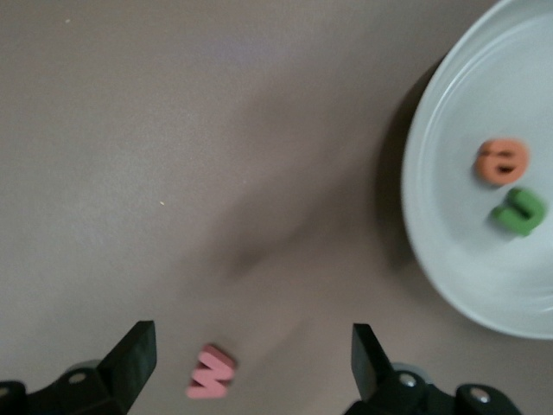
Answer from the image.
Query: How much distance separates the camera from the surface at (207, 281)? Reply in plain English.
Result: 20.9 centimetres or so.
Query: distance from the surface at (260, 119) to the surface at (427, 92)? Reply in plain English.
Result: Around 8.8 centimetres.
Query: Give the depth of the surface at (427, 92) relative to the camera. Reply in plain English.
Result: It's about 16.5 centimetres away.
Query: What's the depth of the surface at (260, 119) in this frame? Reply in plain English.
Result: Close to 19.0 centimetres.
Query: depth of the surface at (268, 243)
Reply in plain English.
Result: I'd estimate 20.5 centimetres.
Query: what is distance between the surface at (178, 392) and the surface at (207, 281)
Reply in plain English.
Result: Around 8.4 centimetres, point to point.
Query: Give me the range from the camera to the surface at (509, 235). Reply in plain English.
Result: Around 20.4 centimetres.
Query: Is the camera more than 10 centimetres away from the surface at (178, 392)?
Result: yes
